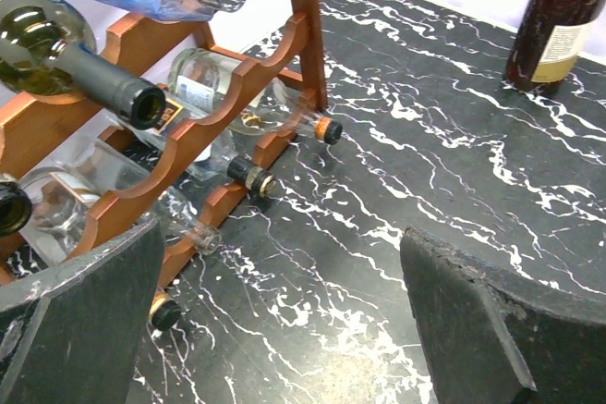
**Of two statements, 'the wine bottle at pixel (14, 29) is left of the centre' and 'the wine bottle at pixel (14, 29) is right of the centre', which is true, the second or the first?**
the first

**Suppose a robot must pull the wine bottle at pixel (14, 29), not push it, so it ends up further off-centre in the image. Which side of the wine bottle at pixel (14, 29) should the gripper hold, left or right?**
left

